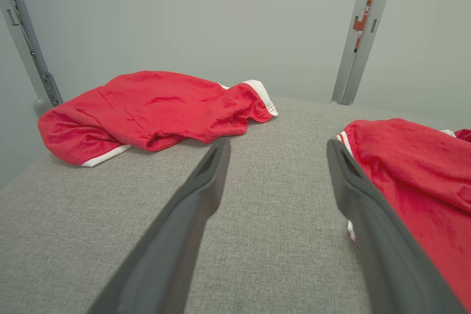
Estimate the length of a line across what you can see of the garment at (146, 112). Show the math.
Physical span ~ 28.4 cm
Edges: (41, 133), (265, 89)
Span in the image = sqrt((265 - 41)**2 + (133 - 89)**2) = 228 px
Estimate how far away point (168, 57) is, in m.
0.717
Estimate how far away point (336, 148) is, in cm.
9.7
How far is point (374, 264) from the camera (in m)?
0.061
